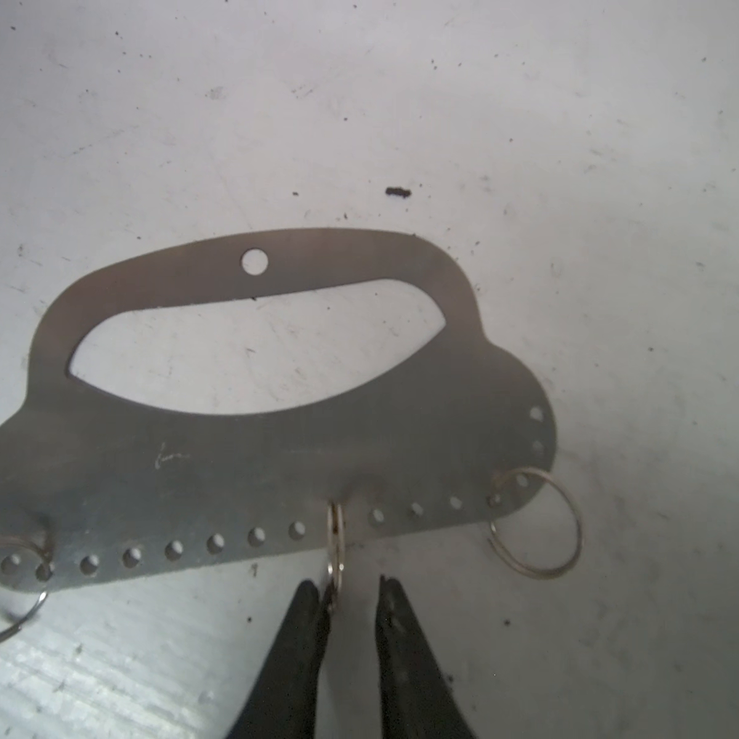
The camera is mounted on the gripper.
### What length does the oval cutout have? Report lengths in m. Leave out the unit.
0.10

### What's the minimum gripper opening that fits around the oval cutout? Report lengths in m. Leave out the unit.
0.03

